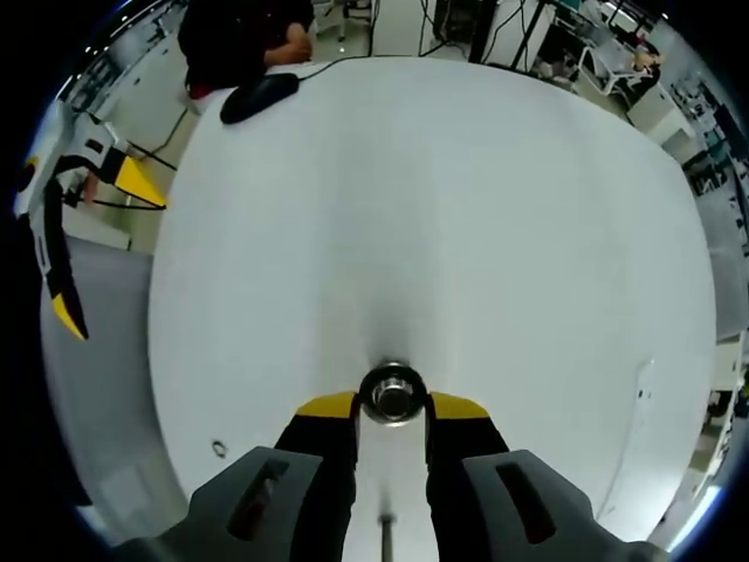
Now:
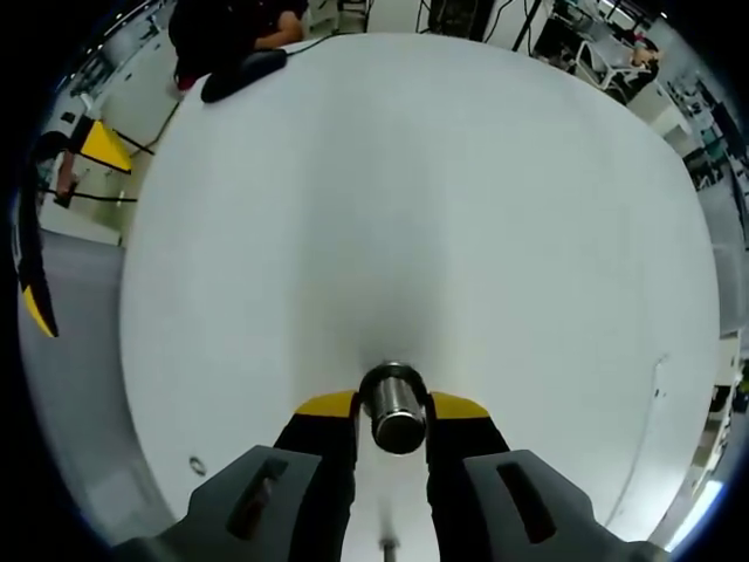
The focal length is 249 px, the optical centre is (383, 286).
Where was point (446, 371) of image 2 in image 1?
[435, 370]
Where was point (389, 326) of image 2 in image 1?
[388, 331]
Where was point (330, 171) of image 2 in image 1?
[340, 196]
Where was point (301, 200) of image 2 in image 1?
[315, 222]
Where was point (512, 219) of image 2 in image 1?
[498, 239]
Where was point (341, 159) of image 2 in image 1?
[349, 186]
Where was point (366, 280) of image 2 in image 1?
[370, 292]
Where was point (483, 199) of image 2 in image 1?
[473, 222]
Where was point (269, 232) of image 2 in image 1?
[288, 249]
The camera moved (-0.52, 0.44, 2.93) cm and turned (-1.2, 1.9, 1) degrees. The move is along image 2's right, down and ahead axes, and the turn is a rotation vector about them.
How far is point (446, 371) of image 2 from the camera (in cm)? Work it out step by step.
Same point in image 1: (435, 370)
Lens distortion: small
With the camera's turn undone = (435, 370) rotated by (1.2, -1.9, -1) degrees = (428, 363)
Shift in x = 428 − 446 = -18 px
Pixels from centre = 428 − 383 = 45 px
Depth = (focal length × move right − pixels from centre × move ahead) / shift = (249 × (-0.52) − 45 × 2.93) / (-18) = (-129.48 − 131.85) / (-18) = -261.33 / (-18) = 14.5 cm
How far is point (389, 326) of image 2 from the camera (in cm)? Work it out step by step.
Same point in image 1: (388, 331)
Lens distortion: small
With the camera's turn undone = (388, 331) rotated by (1.2, -1.9, -1) degrees = (380, 326)
Shift in x = 380 − 389 = -9 px, too small to triangulate
Depth ≈ 14.3 cm
